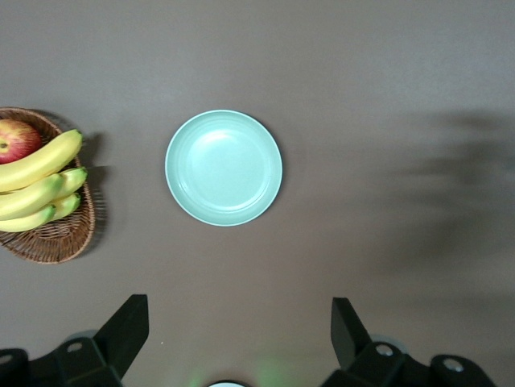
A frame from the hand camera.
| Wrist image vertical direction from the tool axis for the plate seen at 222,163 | Up |
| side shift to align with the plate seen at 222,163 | Left 56 mm |
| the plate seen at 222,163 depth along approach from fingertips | 391 mm |
